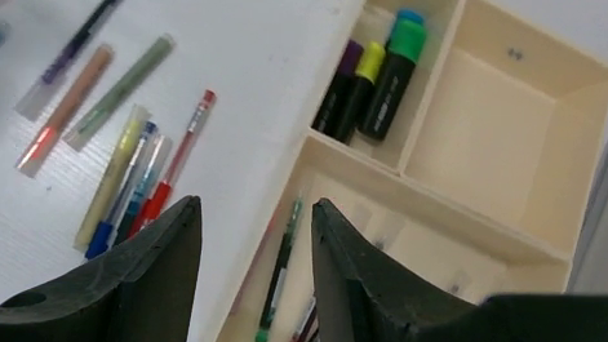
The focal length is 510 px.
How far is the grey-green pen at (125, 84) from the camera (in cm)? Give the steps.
Real span ≈ 11.7 cm
Opposite edges: (71, 145), (170, 36)
Apparent span = √((170 - 71)² + (145 - 36)²) = 147 px
Distance = focal length · real span / apparent span = 510 · 11.7 / 147 = 40.6 cm
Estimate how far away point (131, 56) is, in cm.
41.3
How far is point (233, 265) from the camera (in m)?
0.395
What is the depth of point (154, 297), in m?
0.096
